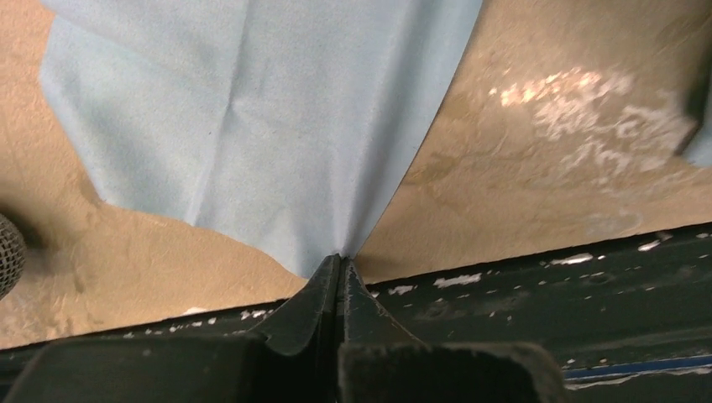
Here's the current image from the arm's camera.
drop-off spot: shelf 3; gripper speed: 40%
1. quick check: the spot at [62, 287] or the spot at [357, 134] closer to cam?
spot at [357, 134]
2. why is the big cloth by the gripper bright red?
it isn't red, the big cloth by the gripper is light blue.
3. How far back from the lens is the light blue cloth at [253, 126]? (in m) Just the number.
0.127
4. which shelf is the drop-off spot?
the drop-off spot is shelf 3.
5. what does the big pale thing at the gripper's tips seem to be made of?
it seems to be made of thin woven fabric.
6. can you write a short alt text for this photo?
a dark gripper reaches the corner of a pale blue cloth lying on a worn, tan surface.
